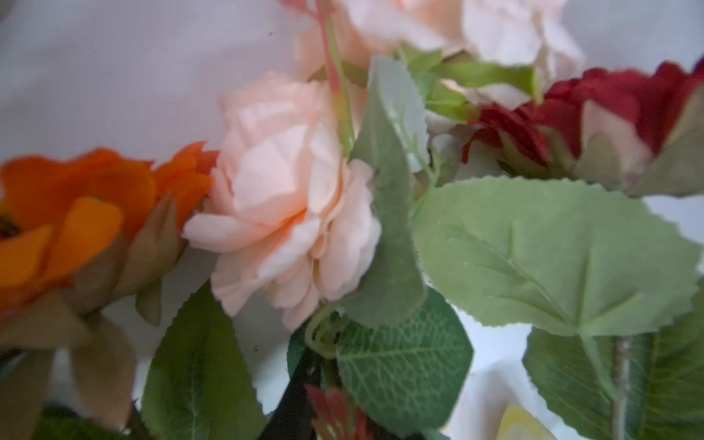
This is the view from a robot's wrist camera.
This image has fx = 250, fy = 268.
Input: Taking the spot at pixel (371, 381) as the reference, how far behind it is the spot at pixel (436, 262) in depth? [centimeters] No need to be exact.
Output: 4 centimeters.
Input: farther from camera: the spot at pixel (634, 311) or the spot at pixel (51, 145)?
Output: The spot at pixel (51, 145).
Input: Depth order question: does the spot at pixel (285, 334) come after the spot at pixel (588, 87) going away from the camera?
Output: Yes.
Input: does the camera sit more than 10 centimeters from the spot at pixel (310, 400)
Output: No.
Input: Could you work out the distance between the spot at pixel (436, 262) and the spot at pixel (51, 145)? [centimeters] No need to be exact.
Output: 17 centimeters.
